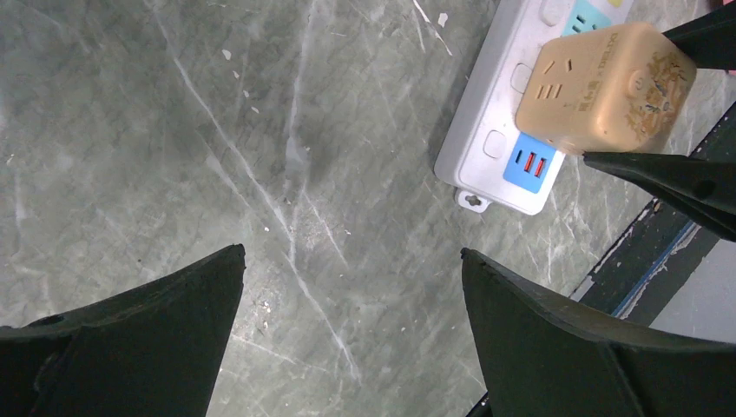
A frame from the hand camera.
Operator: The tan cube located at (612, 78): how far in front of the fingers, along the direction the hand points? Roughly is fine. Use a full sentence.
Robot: The along-axis distance from the fingertips to the tan cube located at (612, 78) works out to 8 cm.
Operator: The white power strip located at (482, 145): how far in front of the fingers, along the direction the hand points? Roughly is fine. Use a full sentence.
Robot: The along-axis distance from the fingertips to the white power strip located at (482, 145) works out to 9 cm.
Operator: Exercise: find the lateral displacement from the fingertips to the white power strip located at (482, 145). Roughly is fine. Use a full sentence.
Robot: With respect to the gripper tips, the lateral displacement of the white power strip located at (482, 145) is 7 cm right.
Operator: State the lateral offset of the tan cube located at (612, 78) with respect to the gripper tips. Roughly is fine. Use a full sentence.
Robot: In the left-right direction, the tan cube located at (612, 78) is displaced from the claw by 12 cm right.
